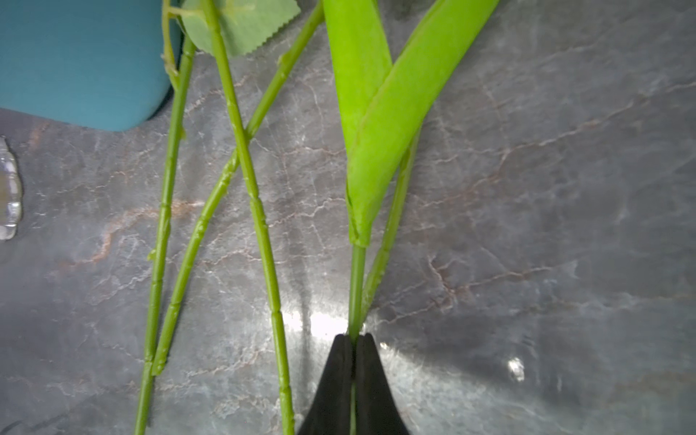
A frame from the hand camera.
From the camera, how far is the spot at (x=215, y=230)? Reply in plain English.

The depth of the spot at (x=215, y=230) is 13.8 cm.

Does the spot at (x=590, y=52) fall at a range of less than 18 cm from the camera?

yep

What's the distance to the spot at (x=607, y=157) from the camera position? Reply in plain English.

The z-distance from the camera to the spot at (x=607, y=157) is 8.1 cm.

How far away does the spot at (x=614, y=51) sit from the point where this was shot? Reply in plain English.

From where the picture was taken, the spot at (x=614, y=51) is about 7.9 cm away.

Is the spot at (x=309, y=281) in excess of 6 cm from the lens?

yep

